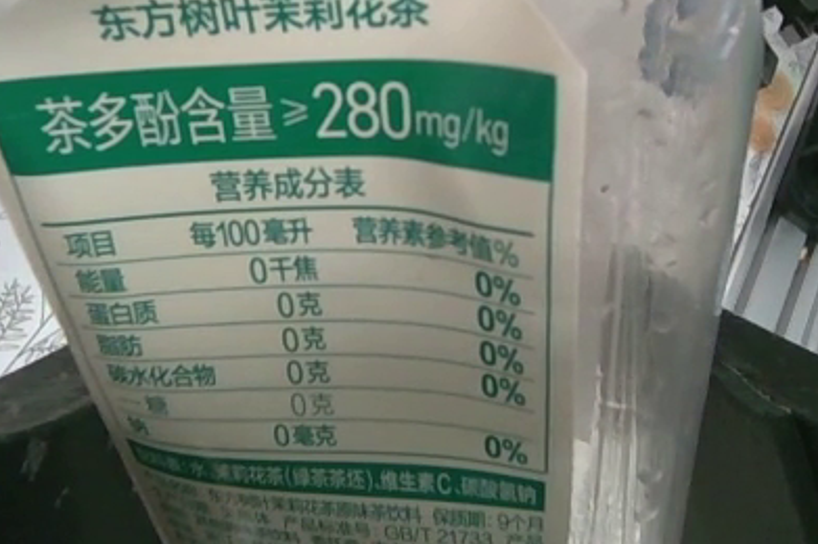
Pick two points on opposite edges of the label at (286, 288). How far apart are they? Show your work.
Actual span ≈ 4.4 cm
Edges: (49, 288), (576, 288)
Apparent span = 576 − 49 = 527 px
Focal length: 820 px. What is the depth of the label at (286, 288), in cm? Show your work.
Distance from the camera = focal length × actual span ÷ apparent span = 820 × 4.4 ÷ 527 = 6.8 cm
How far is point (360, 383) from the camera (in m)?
0.07
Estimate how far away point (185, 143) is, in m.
0.06
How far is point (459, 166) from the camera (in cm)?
6.3
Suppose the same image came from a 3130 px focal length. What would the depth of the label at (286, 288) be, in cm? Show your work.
Distance from the camera = focal length × actual span ÷ apparent span = 3130 × 4.4 ÷ 527 = 26.1 cm
